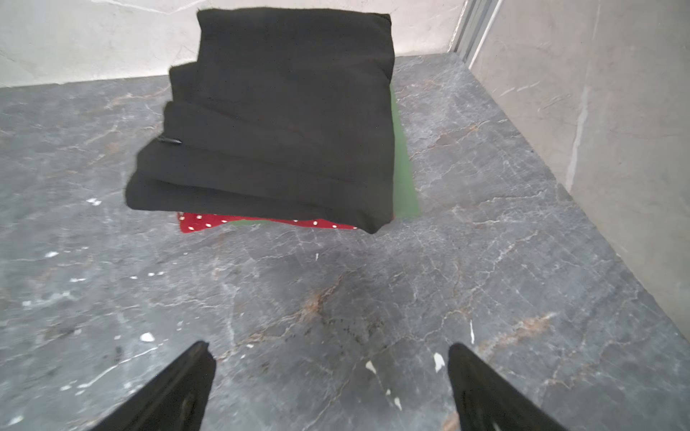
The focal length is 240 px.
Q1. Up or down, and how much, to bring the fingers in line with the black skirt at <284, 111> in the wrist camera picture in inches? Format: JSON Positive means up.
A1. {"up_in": 2.8}

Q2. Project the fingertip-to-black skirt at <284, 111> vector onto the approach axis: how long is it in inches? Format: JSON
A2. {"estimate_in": 6.1}

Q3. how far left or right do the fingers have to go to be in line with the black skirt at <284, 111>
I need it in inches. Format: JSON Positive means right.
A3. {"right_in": -1.7}

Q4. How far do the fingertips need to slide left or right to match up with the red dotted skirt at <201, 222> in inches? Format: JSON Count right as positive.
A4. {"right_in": -4.7}

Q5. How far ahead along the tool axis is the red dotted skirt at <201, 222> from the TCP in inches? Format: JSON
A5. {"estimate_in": 5.1}

